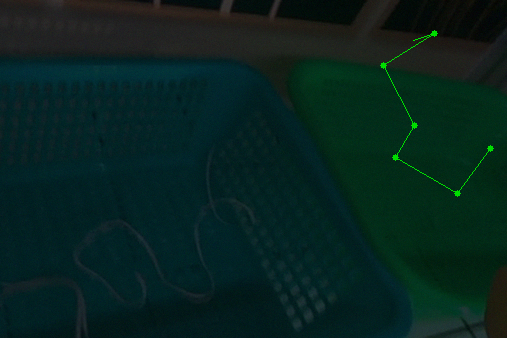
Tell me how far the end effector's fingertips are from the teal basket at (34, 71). 13.3 inches
